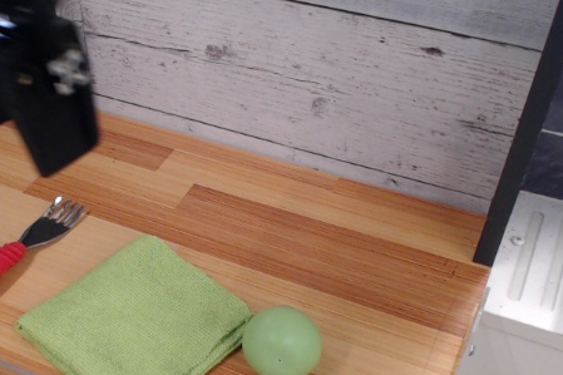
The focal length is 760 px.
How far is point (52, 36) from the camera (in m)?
0.23
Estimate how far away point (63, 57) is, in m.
0.23
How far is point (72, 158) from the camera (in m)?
0.27
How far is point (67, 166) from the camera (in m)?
0.27
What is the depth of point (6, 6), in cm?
22.2
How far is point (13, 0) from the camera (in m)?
0.22
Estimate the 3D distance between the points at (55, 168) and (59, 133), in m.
0.01
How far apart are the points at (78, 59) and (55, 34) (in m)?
0.01
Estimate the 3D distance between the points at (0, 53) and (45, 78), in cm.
1.5
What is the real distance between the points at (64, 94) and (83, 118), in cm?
1.2
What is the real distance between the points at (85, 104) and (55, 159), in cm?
2.2
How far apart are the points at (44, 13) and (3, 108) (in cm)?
9.3
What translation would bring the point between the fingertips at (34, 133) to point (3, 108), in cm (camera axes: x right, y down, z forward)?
-1.6, -1.3, 1.6
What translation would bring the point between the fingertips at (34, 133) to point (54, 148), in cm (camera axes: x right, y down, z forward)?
1.3, 1.0, -2.8
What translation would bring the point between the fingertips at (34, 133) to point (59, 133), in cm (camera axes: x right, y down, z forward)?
1.4, 0.5, -2.9
